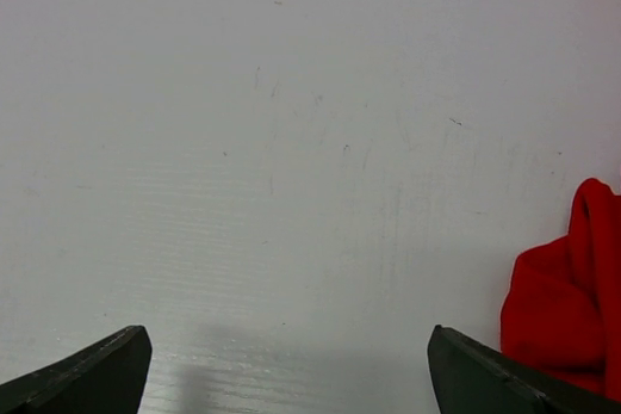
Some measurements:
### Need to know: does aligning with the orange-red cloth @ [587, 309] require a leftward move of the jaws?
No.

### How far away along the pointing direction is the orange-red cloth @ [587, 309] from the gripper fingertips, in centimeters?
1.3

